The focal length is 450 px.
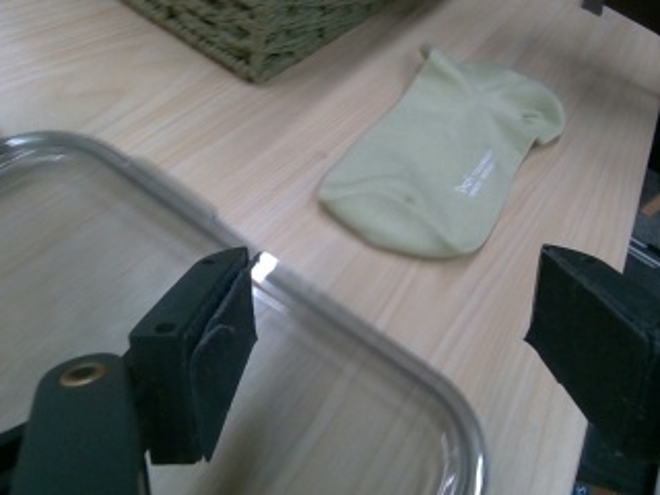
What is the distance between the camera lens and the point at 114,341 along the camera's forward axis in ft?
0.46

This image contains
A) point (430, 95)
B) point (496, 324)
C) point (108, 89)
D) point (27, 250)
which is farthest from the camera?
point (430, 95)

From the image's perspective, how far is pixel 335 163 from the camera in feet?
0.69

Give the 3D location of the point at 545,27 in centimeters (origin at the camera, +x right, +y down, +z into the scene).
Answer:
(17.6, -18.0, 35.5)

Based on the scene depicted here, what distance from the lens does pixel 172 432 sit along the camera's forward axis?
0.07 meters

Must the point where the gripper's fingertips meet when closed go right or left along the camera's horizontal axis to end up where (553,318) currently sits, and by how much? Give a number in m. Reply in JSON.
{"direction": "right", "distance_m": 0.031}

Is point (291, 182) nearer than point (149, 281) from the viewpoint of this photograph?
No

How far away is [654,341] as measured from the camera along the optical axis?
6.5 centimetres

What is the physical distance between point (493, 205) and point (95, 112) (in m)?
0.18

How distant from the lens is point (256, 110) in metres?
0.22

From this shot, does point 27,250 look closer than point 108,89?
Yes

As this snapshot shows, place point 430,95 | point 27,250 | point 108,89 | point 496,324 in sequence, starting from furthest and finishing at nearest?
point 430,95
point 108,89
point 496,324
point 27,250

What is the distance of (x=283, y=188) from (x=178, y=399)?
0.13 meters

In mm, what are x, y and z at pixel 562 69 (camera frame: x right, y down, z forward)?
(171, -132, 320)

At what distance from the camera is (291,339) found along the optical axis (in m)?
0.15

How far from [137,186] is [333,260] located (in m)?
0.08

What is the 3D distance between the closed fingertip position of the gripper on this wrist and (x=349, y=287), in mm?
61

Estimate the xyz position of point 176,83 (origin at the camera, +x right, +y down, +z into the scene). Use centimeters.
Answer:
(-7.3, -7.8, 21.5)

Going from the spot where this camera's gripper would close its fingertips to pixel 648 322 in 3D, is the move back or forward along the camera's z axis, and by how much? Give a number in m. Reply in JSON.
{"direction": "back", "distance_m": 0.046}

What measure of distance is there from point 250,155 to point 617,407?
0.546 ft

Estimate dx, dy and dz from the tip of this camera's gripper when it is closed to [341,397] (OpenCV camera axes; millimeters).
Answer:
(-11, 42, 34)

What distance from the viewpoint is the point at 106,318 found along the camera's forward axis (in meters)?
0.14

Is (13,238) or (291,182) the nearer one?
(13,238)

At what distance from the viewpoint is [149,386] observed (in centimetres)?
6.8

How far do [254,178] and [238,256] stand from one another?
0.10 metres

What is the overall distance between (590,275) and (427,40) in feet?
0.84

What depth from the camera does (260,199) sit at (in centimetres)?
18.7
